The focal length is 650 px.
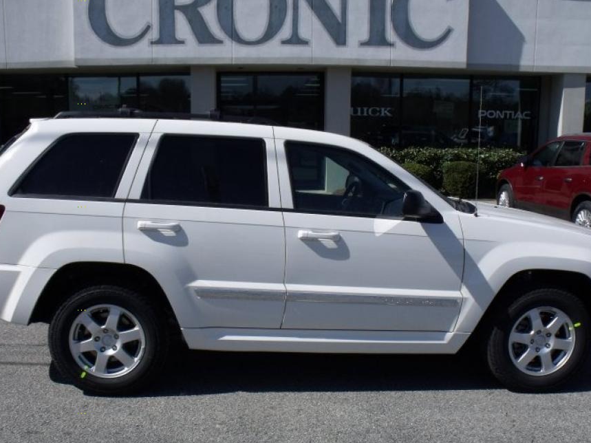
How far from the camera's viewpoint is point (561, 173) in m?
10.7

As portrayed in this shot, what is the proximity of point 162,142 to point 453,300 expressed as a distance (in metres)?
2.25

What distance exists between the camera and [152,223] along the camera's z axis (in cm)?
423

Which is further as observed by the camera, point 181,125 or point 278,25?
point 278,25

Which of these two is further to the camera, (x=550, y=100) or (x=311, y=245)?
(x=550, y=100)

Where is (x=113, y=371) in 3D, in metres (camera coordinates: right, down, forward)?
(-1.23, 1.01, 4.38)

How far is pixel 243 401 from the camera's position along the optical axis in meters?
4.40

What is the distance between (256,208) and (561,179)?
7.80 metres

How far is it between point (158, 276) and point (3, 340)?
224 centimetres

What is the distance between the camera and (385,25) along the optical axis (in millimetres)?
15061

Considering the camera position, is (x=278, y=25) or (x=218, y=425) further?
(x=278, y=25)

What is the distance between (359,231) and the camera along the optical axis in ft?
14.1

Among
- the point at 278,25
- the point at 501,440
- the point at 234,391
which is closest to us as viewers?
the point at 501,440

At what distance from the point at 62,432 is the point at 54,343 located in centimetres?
64

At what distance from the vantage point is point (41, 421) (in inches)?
159

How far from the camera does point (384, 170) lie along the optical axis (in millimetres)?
4527

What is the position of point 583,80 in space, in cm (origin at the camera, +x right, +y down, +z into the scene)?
(718, -351, 1638)

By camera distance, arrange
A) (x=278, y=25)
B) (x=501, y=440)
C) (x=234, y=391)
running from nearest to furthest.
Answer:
(x=501, y=440)
(x=234, y=391)
(x=278, y=25)

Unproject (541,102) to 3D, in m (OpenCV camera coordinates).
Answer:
(6.59, -3.18, 17.59)

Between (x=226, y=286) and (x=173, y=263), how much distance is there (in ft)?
1.22

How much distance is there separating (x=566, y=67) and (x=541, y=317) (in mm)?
13342

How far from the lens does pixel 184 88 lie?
55.9 ft

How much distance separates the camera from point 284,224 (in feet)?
14.1
